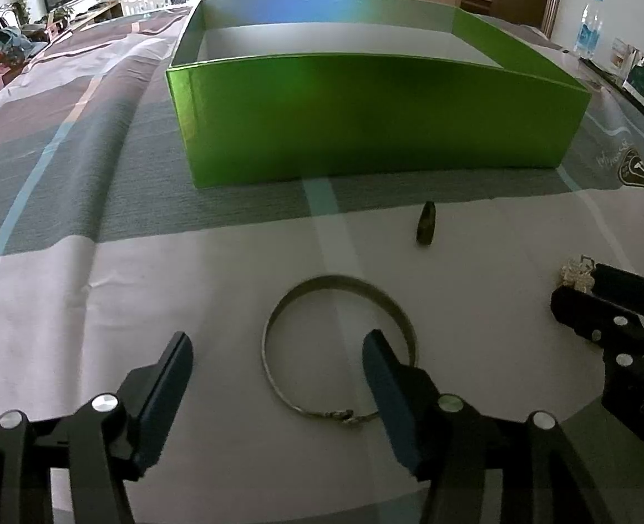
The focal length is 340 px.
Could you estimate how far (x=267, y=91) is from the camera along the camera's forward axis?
0.453 ft

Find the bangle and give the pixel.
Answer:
[340,351]

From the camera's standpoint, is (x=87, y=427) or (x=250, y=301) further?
(x=250, y=301)

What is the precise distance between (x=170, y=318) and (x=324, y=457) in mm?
83

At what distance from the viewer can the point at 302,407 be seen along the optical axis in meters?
0.116

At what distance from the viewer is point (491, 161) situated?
204 mm

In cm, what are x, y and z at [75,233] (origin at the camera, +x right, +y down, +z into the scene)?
(-13.1, -1.4, 14.8)

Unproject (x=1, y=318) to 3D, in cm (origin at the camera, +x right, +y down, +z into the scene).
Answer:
(-16.2, 3.2, 11.5)

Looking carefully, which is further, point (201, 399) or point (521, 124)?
point (521, 124)

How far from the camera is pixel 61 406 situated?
9.9cm

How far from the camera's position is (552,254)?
0.558 feet

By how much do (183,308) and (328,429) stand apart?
77 millimetres

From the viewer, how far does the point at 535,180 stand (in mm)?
212

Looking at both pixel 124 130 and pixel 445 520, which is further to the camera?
pixel 124 130

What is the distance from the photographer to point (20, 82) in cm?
31.1

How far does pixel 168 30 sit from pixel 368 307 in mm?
497

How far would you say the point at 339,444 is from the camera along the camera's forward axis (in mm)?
109

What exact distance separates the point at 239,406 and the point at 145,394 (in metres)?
0.046
